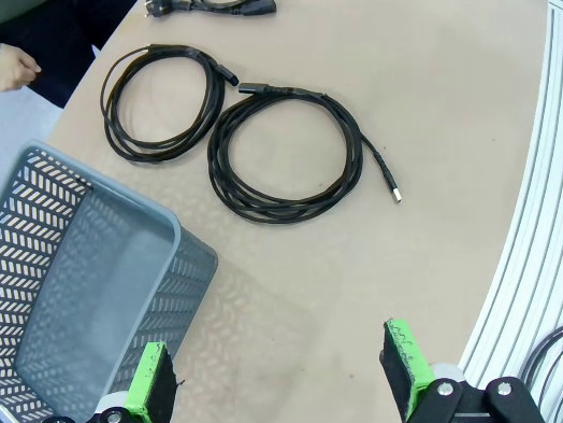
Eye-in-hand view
**Depth to point x=314, y=75, please.
Options: 85.5 centimeters | 44.9 centimeters | 163.0 centimeters | 310.6 centimeters**
44.9 centimeters

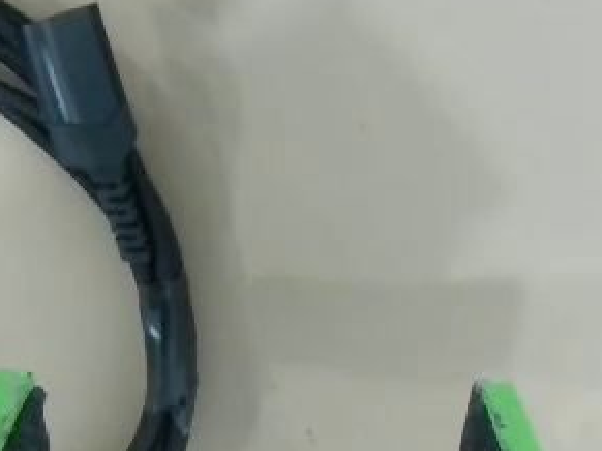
**Depth to point x=379, y=1, please.
Options: 27.2 centimeters | 16.8 centimeters**
16.8 centimeters

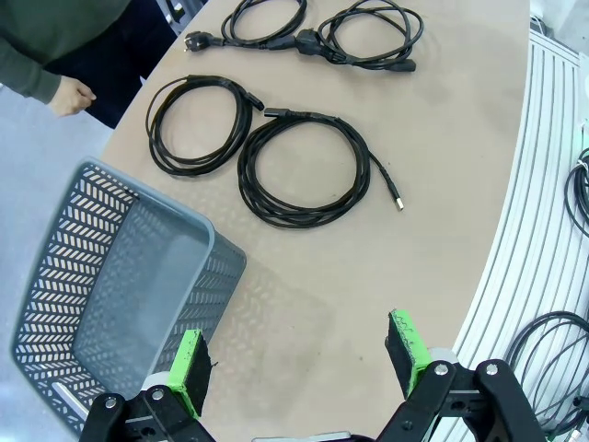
**Depth to point x=354, y=110, please.
Options: 77.6 centimeters | 43.5 centimeters**
43.5 centimeters

